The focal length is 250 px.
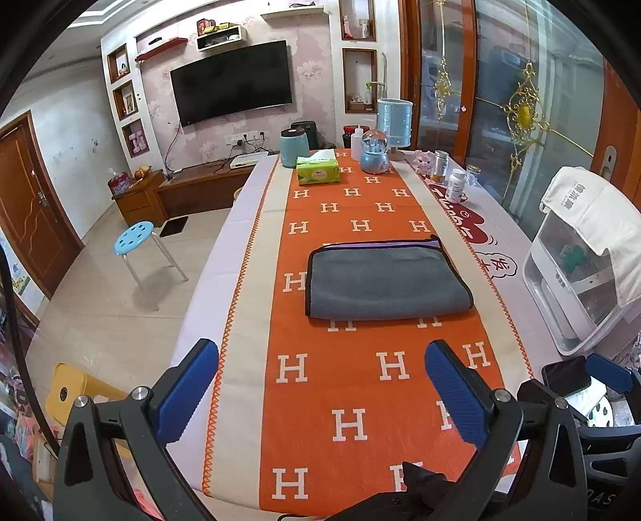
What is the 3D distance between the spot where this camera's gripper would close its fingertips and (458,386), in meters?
0.077

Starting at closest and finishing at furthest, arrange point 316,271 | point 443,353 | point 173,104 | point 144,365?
point 443,353 < point 316,271 < point 144,365 < point 173,104

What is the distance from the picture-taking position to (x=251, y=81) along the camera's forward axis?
5.232 feet

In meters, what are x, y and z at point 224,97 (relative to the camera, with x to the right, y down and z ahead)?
(-0.841, -1.552, 1.676)

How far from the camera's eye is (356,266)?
18.71 inches

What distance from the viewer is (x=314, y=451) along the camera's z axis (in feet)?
0.845

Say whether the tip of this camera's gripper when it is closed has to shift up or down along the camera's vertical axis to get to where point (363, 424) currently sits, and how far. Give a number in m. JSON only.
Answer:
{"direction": "down", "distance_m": 0.169}

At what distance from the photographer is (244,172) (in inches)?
74.48

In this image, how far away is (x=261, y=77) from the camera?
1.577 meters

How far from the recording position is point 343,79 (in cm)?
161.0

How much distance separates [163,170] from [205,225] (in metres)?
0.940

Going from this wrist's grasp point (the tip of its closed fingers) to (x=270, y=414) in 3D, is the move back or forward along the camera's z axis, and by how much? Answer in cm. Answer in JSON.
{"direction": "forward", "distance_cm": 16.5}

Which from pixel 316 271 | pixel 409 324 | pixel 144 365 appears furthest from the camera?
pixel 144 365

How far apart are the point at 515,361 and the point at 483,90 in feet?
3.074

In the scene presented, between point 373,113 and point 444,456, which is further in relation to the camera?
point 373,113

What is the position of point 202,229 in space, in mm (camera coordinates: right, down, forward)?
(-1016, -366, 1964)

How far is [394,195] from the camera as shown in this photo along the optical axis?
0.685 m

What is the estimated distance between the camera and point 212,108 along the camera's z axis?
5.681 feet

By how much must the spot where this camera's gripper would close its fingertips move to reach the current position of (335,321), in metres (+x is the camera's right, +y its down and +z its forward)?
(0.026, 0.047, 0.271)

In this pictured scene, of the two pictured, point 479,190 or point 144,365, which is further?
point 144,365

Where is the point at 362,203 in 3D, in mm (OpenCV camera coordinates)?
(119, -189, 657)

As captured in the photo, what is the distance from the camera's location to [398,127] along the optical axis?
0.777 metres

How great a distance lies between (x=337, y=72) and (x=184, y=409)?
2274 mm

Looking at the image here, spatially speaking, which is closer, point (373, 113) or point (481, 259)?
point (481, 259)

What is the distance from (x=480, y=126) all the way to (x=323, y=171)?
678 mm

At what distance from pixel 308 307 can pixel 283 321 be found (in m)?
0.054

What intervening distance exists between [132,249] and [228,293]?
1.097m
